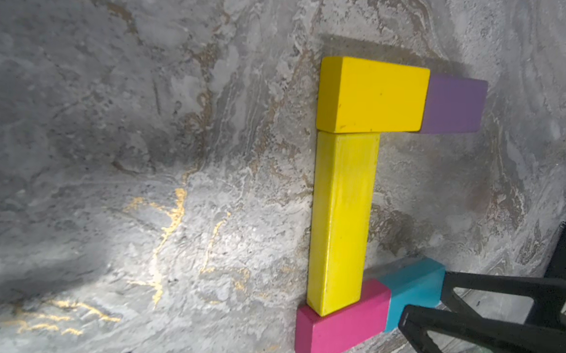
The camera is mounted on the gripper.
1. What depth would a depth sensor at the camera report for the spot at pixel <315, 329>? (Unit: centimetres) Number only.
16.5
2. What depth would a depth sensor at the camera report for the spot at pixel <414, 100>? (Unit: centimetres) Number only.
16.4
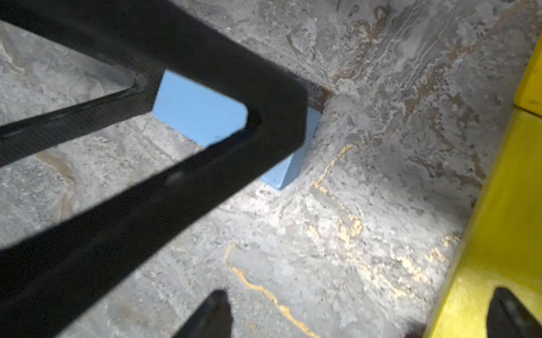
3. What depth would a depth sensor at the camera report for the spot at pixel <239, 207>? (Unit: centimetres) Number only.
17.6
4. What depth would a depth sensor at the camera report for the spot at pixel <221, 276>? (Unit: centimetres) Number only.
18.6
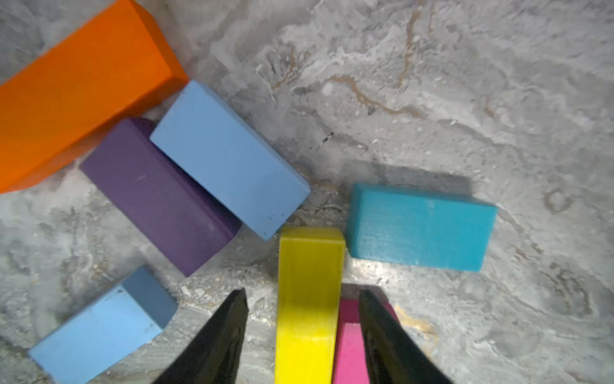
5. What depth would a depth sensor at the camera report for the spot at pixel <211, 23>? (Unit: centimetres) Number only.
8.7
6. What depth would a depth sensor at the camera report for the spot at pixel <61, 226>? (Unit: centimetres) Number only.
10.4
